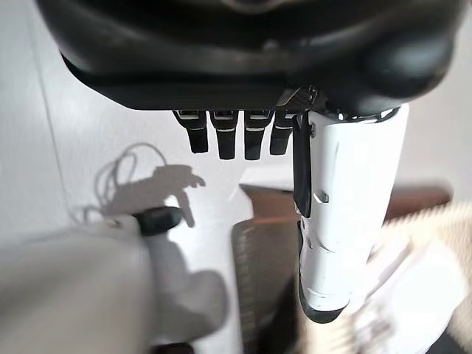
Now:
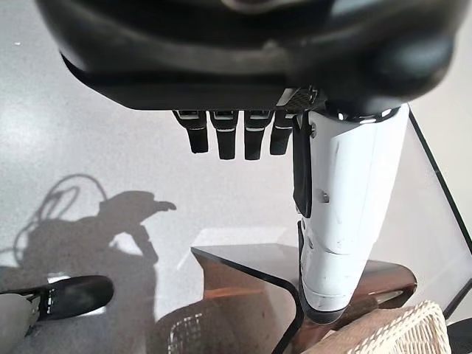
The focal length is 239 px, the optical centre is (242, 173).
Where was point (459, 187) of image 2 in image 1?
out of view
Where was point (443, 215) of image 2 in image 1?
out of view
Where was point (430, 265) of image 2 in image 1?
out of view
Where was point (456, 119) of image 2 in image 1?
out of view
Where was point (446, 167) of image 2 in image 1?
out of view
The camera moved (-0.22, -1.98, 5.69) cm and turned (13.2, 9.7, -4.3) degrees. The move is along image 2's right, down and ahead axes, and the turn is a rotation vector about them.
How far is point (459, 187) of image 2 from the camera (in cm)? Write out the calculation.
In image 1: out of view, so can't triangulate
Depth by eye ≈ 152.9 cm
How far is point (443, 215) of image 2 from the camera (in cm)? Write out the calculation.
In image 1: out of view, so can't triangulate
Depth by eye ≈ 144.0 cm
